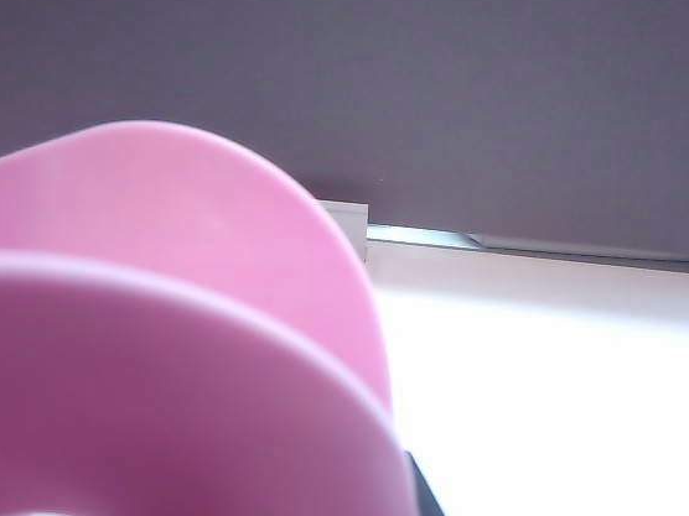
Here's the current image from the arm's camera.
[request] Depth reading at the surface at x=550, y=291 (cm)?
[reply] 48.5
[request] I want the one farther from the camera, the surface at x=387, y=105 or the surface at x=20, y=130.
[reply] surface at x=20, y=130
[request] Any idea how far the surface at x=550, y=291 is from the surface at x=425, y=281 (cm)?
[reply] 10.8
